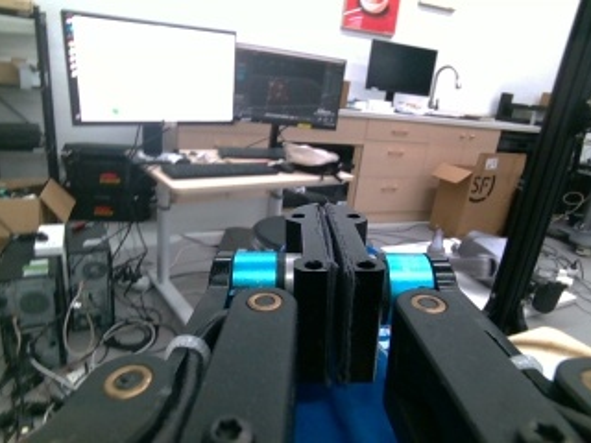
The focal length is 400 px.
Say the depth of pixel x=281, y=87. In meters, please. I'd say 1.792 m.
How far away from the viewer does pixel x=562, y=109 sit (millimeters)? Close to 1191 mm.
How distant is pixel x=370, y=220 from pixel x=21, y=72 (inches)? That's roughly 97.5 in.
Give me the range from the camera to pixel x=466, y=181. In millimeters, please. 2858 mm, roughly.
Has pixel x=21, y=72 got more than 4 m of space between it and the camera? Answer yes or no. no
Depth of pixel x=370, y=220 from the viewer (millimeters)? Maybe 3134 mm.
